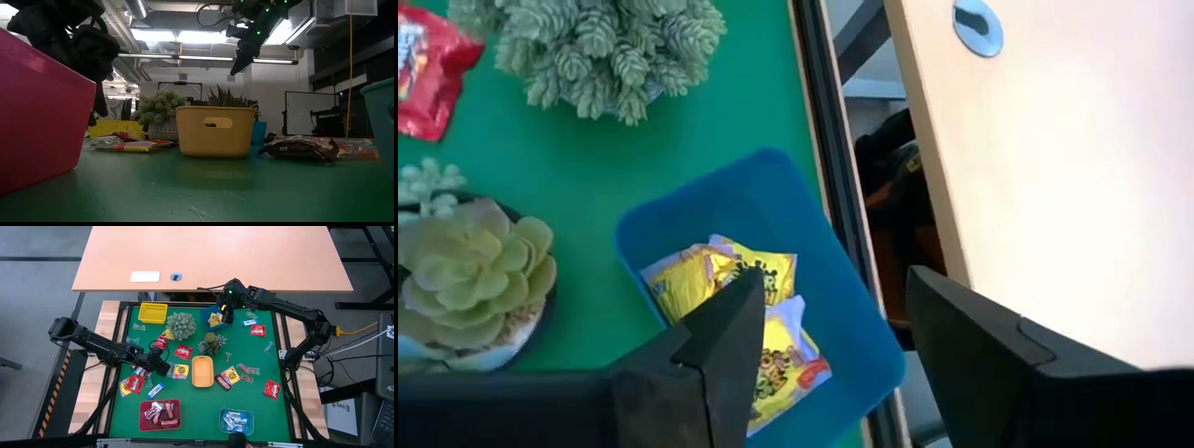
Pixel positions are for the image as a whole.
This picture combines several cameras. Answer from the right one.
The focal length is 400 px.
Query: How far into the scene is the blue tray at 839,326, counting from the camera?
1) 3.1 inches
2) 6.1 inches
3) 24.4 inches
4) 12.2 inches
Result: 4)
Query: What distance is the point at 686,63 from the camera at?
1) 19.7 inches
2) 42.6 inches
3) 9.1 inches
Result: 3)
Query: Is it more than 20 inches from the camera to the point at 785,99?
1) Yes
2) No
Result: 2)
